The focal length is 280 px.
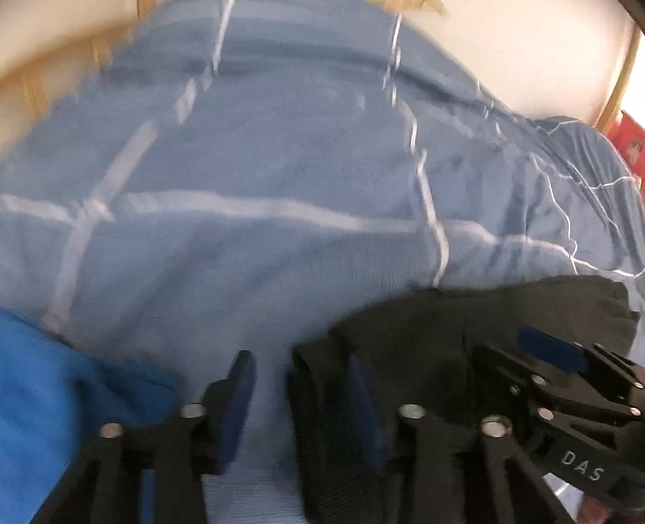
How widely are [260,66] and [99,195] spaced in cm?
36.7

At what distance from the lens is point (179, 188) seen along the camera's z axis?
0.724 ft

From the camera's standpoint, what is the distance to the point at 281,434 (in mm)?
139

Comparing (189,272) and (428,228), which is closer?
(189,272)

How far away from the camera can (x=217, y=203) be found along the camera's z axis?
0.721ft

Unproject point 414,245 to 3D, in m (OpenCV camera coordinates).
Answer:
(0.078, -0.015, 0.232)

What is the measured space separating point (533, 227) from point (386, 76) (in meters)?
0.404

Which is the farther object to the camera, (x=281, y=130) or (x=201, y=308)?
(x=281, y=130)

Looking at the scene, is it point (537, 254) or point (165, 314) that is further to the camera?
point (537, 254)

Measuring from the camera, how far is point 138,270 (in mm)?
183

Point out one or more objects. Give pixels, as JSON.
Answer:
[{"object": "bright blue garment", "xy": [28, 411]}]

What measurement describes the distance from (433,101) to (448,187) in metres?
0.313

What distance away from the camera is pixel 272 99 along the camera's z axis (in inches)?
13.51

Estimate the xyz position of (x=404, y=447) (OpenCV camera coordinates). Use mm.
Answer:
(23, 48, 61)

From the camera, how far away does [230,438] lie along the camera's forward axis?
0.069 meters

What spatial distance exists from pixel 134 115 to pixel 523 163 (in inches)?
24.73

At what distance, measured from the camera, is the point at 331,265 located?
211 mm

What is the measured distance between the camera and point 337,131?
11.99 inches
